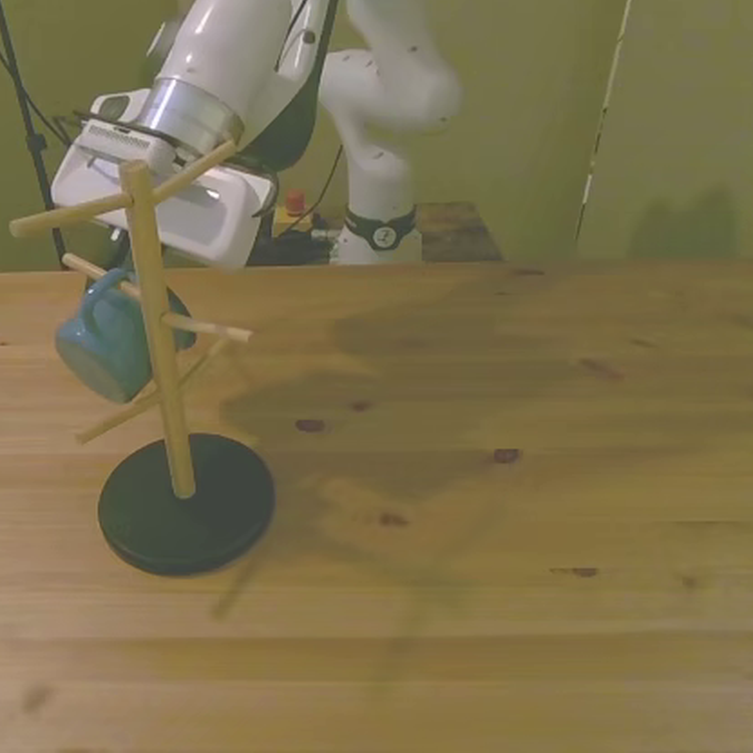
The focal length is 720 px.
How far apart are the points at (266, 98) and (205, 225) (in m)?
0.189
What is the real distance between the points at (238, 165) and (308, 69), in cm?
19.4
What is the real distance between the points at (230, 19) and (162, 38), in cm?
8.7
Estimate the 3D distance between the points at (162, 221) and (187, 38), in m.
0.156
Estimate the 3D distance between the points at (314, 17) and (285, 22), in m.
0.120
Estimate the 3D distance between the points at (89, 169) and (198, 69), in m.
0.130
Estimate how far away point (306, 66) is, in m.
0.729
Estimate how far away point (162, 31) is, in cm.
65.6
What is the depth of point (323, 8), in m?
0.737
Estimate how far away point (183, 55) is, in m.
0.599
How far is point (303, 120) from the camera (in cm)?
70.3
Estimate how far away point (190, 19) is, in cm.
60.3
